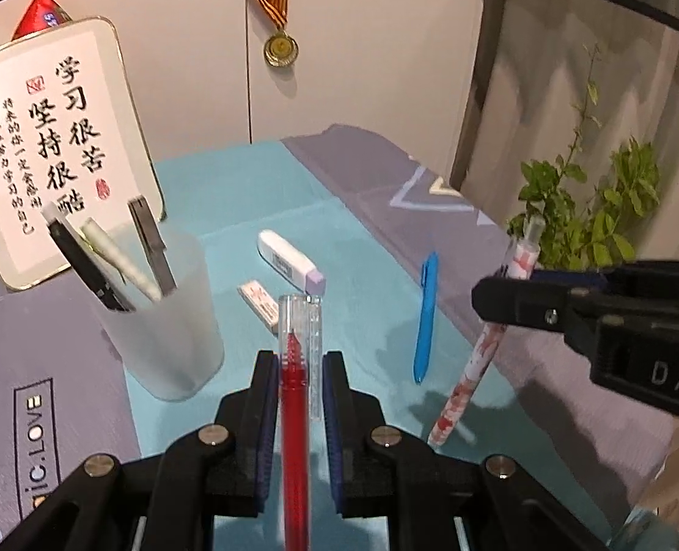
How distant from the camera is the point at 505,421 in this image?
23.2 cm

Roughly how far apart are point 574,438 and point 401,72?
733 millimetres

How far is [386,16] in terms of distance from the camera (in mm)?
605

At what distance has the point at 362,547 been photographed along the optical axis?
0.169 m

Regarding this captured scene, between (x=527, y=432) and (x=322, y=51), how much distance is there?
0.676 meters

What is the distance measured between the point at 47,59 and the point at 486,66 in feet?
2.966

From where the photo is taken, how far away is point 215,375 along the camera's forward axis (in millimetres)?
243

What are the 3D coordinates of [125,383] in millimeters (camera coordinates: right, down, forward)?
(-149, 78, 226)

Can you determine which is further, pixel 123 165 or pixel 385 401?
pixel 123 165

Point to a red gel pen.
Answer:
(297, 457)

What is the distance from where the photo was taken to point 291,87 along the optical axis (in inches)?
25.19

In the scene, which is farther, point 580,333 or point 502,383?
point 502,383

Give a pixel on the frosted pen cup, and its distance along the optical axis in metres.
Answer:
(168, 322), 0.178 metres

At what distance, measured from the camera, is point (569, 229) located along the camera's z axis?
60.5cm

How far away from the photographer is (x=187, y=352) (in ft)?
0.670

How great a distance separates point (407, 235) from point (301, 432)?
0.297 m

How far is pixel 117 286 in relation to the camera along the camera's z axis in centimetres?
19.1

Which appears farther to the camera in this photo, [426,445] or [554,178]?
[554,178]

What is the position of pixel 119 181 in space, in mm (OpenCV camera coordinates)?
(-214, -93, 314)
